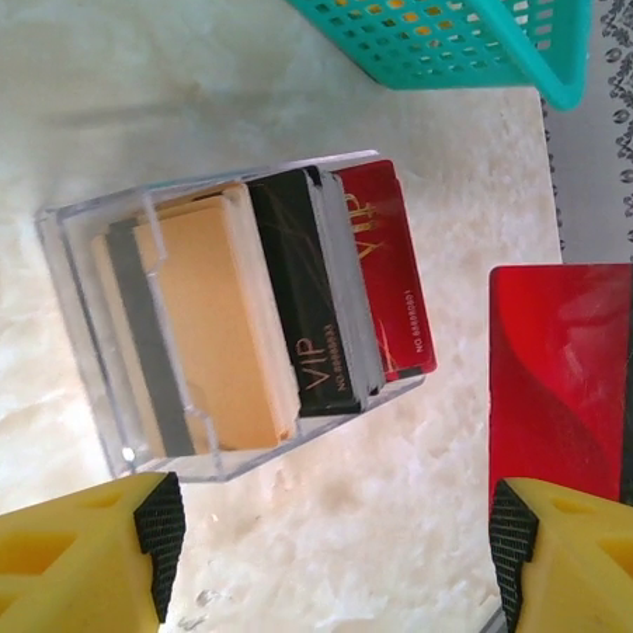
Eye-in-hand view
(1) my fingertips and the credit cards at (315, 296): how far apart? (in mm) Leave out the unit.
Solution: 109
